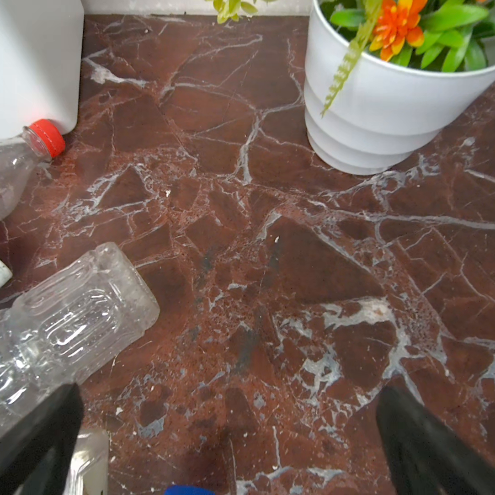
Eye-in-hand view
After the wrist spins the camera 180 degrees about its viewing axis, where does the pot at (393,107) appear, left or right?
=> left
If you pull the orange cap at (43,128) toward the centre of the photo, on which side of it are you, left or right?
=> right
